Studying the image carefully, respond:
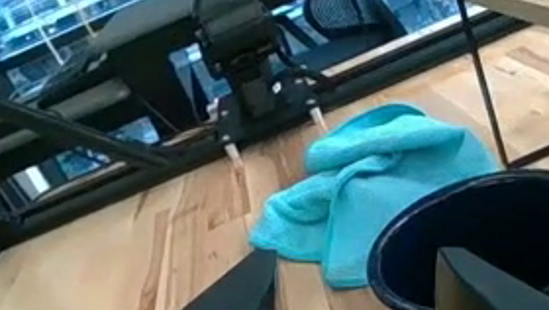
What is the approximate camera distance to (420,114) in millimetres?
585

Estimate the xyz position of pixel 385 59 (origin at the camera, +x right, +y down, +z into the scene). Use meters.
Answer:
(0.143, -0.122, 0.814)

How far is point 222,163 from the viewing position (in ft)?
2.513

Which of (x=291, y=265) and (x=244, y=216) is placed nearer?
(x=291, y=265)

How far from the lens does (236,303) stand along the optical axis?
8.1 centimetres

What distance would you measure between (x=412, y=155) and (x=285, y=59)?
324 millimetres

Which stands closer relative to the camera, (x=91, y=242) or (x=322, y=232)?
(x=322, y=232)

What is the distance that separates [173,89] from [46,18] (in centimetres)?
284.2

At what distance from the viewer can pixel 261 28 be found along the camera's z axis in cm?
70.9

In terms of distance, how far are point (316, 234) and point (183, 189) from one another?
0.902 ft

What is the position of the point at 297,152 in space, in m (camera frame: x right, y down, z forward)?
(0.026, -0.003, 0.698)

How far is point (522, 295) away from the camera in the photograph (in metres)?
0.083

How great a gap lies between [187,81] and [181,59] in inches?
1.50

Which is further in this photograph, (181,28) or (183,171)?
(181,28)

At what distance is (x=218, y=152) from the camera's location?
78.5cm

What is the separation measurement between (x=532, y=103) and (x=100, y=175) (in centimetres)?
53.9

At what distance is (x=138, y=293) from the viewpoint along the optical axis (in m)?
0.545

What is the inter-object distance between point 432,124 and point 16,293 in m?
0.448

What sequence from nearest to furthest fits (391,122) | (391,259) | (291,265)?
(391,259), (291,265), (391,122)

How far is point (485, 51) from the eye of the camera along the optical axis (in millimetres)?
738

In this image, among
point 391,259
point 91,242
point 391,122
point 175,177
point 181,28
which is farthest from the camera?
point 181,28

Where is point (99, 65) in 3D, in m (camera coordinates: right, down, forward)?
(-0.322, -0.164, 1.188)

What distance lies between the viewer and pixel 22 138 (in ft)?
3.325
